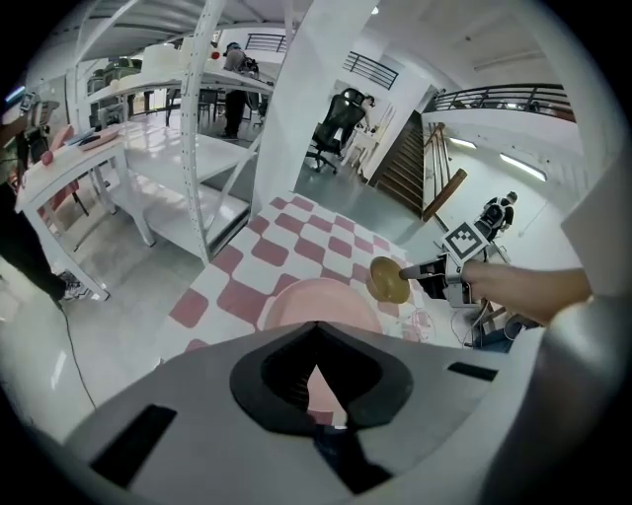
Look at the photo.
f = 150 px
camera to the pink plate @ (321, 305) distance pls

It's 311 millimeters away.

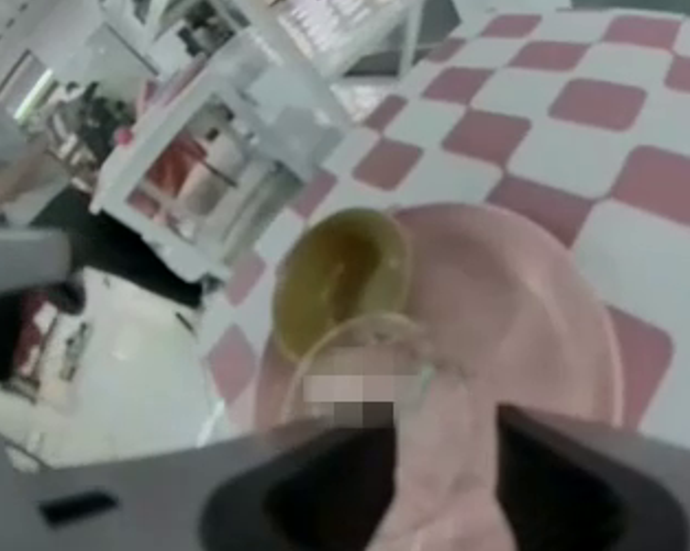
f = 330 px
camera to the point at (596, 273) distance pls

It's 167 millimeters away.

